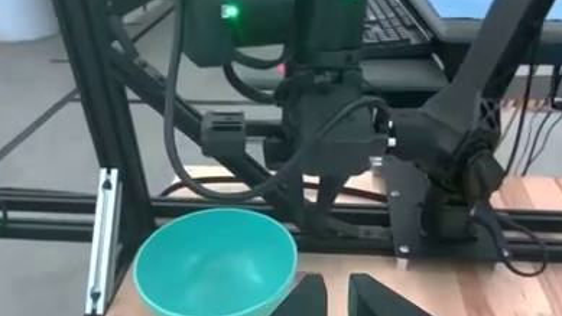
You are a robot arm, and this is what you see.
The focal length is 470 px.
distance from fingertips to the cyan-blue bowl located at 217,263? Round it. Reply in plain English.
Distance from the fingertips to the cyan-blue bowl located at 217,263: 40cm.
